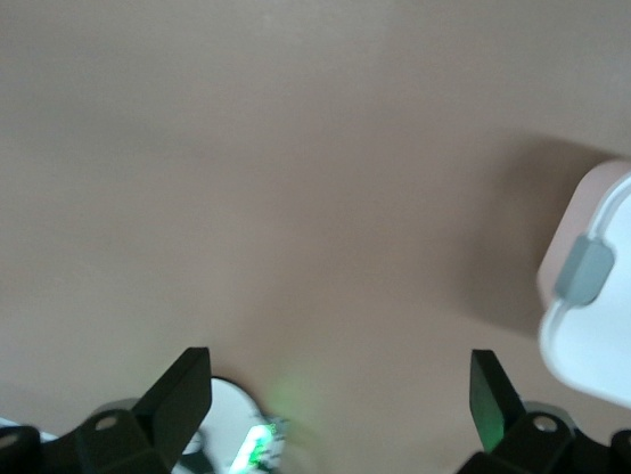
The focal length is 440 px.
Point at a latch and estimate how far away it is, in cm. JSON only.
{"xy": [582, 269], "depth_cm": 38.6}
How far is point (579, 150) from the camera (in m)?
0.513
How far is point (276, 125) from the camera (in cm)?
55.3
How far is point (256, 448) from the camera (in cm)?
66.5
